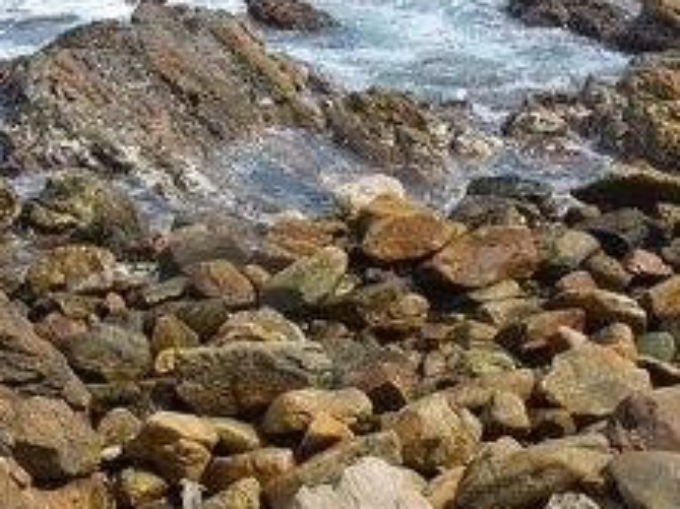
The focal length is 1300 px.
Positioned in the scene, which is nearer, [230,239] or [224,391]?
[224,391]

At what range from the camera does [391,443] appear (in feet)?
31.5

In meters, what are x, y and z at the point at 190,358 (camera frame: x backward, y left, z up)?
(-10.94, 1.24, -0.85)

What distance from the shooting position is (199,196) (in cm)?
1669

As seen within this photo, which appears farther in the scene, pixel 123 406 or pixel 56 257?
pixel 56 257

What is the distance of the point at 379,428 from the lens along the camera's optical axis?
10202 mm

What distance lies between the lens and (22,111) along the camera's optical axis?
1794 cm

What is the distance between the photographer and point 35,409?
984 cm

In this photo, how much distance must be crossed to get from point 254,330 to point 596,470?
4.39 metres

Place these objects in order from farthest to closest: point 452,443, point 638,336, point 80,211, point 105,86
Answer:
point 105,86, point 80,211, point 638,336, point 452,443

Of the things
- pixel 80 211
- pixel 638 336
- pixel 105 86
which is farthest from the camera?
pixel 105 86

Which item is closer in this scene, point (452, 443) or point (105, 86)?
point (452, 443)

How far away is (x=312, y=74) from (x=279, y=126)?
2.27 m

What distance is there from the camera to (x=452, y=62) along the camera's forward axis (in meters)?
24.1

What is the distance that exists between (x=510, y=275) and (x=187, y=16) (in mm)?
10442

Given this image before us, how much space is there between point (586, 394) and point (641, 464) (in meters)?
2.77

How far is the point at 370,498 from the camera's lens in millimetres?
6420

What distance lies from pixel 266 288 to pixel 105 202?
2.92m

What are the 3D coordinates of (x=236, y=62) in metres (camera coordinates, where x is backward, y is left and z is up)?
(-20.31, 1.64, 3.04)

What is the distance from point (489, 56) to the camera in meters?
24.6

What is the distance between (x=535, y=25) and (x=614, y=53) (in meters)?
2.54

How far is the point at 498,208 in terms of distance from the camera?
50.2 ft

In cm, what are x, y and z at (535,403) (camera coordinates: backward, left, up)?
(-1061, -157, -119)
